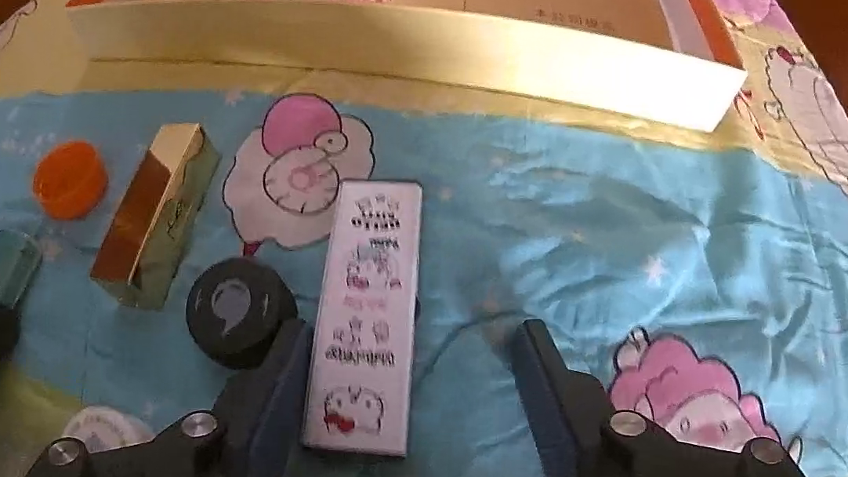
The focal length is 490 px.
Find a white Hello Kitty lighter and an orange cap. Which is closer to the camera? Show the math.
White Hello Kitty lighter: at (364, 331), depth ≈ 11.6 cm
Orange cap: at (72, 179), depth ≈ 14.7 cm
Comparison: 11.6 < 14.7
Answer: white Hello Kitty lighter
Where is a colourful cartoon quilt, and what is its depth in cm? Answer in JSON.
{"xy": [725, 274], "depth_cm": 13.5}
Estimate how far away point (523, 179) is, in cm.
15.5
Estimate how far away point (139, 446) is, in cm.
6.8
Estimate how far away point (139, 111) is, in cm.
17.4
